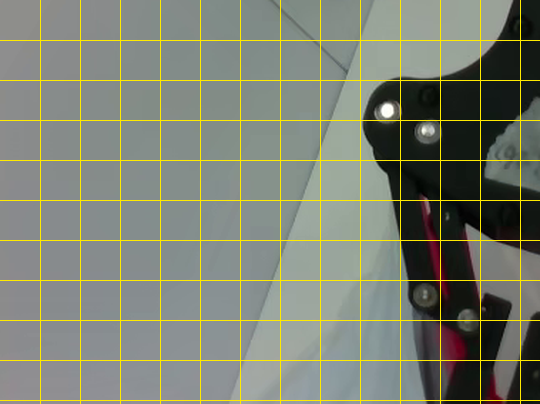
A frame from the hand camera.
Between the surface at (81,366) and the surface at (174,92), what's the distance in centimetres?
around 18.4 cm
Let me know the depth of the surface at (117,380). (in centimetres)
around 47.5 cm
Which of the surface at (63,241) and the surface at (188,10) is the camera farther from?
the surface at (188,10)
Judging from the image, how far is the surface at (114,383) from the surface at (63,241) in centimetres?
around 8.2 cm
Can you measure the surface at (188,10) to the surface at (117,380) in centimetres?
around 24.6 cm
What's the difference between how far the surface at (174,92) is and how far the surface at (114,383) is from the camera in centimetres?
around 7.5 cm
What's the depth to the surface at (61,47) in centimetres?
around 50.0 cm
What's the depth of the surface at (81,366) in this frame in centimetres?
around 46.4 cm
